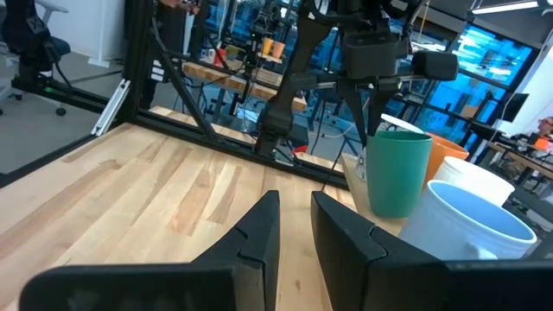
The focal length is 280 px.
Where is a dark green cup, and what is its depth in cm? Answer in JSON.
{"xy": [398, 149], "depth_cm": 32.1}
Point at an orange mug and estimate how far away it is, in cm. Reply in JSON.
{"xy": [446, 148], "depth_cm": 44.4}
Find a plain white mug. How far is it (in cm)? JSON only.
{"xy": [458, 172], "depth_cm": 35.6}
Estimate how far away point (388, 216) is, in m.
0.349
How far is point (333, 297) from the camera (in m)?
0.083
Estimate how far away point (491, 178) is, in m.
0.361
